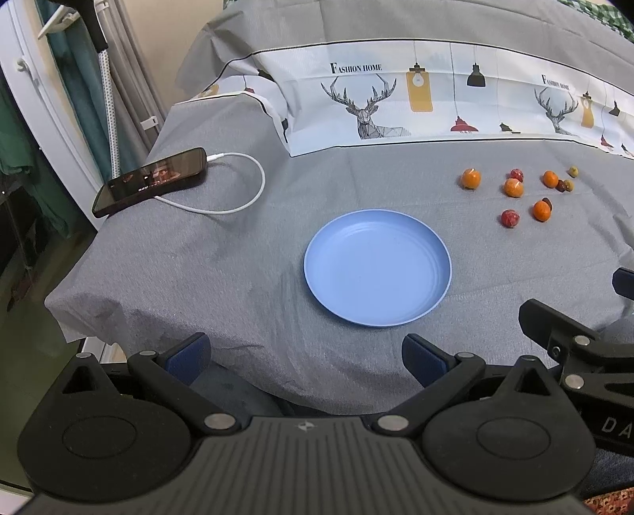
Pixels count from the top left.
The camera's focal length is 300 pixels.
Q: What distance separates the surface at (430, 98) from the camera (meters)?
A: 0.624 m
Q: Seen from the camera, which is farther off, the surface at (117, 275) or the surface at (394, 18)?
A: the surface at (394, 18)
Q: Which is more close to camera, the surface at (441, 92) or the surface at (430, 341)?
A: the surface at (430, 341)
